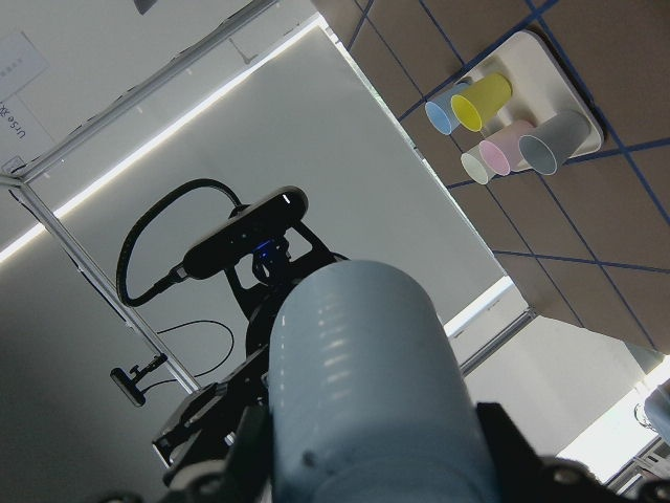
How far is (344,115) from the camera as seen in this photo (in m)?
2.598

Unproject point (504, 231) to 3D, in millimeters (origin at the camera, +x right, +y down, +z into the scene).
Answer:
(438, -54, 1278)

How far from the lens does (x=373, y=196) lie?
8.786ft

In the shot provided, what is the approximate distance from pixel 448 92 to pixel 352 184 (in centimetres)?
171.4

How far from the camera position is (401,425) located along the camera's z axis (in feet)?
0.363

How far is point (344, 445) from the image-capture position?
108 millimetres

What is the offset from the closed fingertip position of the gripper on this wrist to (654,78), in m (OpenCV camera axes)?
(0.378, -0.270, 0.433)

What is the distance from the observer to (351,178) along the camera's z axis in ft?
8.675

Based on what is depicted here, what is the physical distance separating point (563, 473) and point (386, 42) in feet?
3.779

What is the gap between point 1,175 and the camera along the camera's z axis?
1215mm

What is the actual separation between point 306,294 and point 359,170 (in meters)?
2.527

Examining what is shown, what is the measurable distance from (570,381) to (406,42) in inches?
98.94

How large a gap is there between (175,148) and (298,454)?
253.9 cm

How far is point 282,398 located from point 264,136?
2507 millimetres

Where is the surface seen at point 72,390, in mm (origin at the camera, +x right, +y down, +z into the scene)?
(-1315, 690, 2415)

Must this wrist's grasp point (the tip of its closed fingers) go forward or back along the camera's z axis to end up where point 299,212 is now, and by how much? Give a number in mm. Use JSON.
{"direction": "forward", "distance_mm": 150}

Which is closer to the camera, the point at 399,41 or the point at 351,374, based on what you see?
the point at 351,374

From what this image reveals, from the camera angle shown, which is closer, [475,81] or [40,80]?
[475,81]

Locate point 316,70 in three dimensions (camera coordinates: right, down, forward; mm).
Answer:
(-107, -944, 2543)

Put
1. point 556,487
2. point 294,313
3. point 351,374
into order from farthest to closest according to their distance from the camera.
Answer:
point 294,313, point 351,374, point 556,487

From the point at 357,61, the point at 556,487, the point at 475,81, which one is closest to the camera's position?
the point at 556,487

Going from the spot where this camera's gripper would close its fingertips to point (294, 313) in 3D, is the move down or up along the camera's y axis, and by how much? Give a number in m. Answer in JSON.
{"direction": "up", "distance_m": 0.037}

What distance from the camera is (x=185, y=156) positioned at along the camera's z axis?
2.466 meters

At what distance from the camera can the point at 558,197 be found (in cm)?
95.4

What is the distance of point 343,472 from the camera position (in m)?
0.107

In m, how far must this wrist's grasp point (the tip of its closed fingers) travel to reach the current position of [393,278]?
0.049

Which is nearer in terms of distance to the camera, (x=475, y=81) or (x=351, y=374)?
(x=351, y=374)
